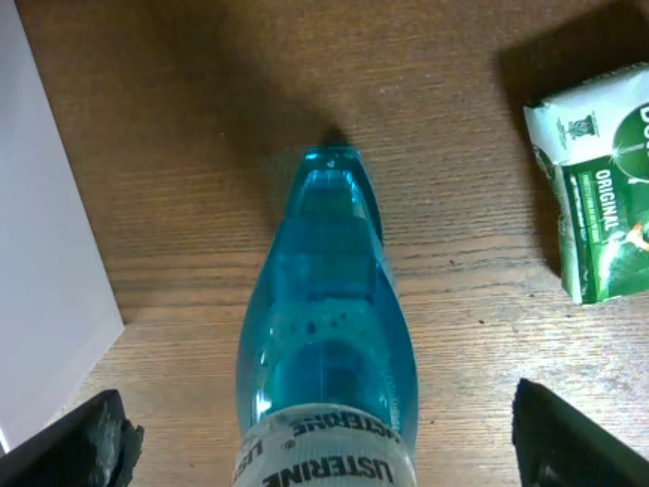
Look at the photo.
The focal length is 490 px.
Along the viewing direction, how far away is the spot at pixel column 396, row 42, in m? Just the number. -> 0.197
Along the viewing direction, how far away is the spot at pixel column 490, row 159, in m? Just the number. -> 0.212
Along the viewing direction, how far away is the spot at pixel column 473, row 362, in m? Just the number. -> 0.248
Along the viewing direction, how far away is the spot at pixel column 140, row 256, in m? Just the number. -> 0.235
Along the viewing direction, how far away is the spot at pixel column 467, row 329, in m? Just the number. -> 0.241
Along the viewing direction, how far away is the spot at pixel column 602, row 239, in m? Just the number. -> 0.191
